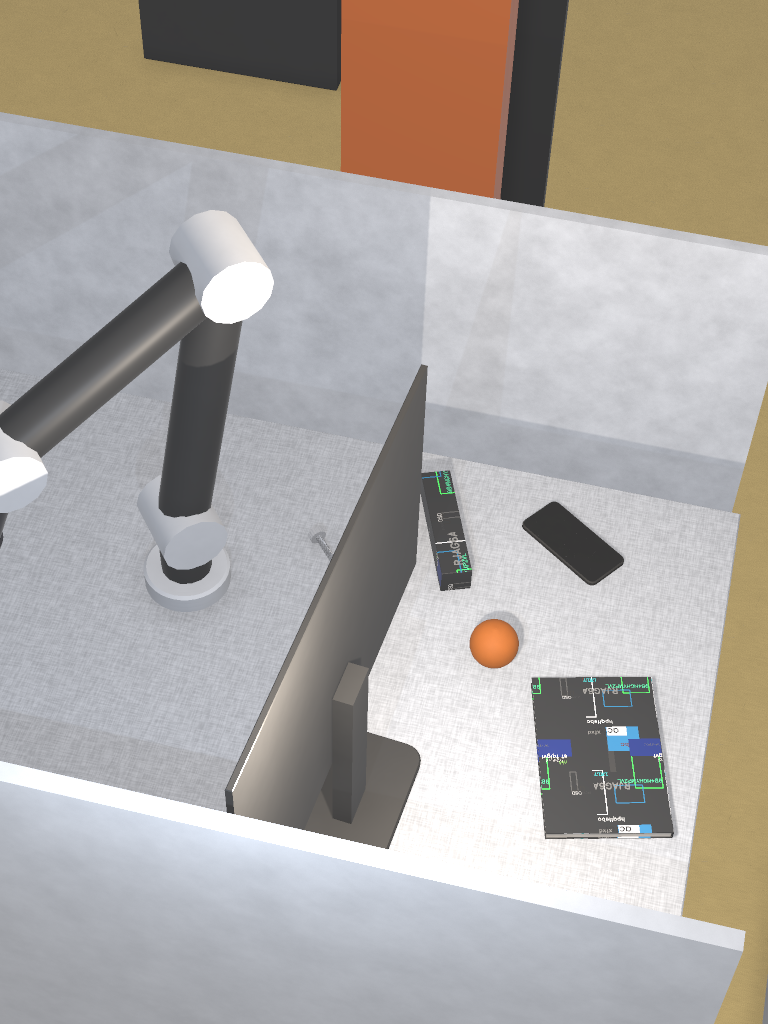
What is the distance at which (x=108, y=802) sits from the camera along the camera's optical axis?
62.97 inches

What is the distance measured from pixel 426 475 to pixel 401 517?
1.389 feet

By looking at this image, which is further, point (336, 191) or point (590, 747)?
point (336, 191)

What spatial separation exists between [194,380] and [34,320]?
0.965 meters

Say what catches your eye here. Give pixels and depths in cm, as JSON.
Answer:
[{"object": "bolt", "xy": [319, 538], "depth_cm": 248.5}, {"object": "phone", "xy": [573, 543], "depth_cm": 250.0}]

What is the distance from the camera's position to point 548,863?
2.181 m

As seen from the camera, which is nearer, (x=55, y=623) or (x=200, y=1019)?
(x=200, y=1019)

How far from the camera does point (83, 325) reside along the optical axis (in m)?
2.985

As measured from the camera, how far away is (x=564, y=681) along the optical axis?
7.676ft

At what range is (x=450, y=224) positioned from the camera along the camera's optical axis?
261.8 centimetres

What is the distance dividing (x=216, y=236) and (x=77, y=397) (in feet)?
0.808

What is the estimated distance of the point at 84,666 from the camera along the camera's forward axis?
2.355 m

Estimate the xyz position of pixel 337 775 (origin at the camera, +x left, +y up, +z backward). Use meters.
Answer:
(0.057, -0.320, -2.120)

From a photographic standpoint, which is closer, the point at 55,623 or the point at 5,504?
the point at 5,504

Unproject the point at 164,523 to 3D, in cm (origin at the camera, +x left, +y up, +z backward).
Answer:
(29.0, -1.5, -230.6)

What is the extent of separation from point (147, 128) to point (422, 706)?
2475mm

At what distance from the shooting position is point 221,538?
2338mm

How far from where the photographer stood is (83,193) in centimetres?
275.1
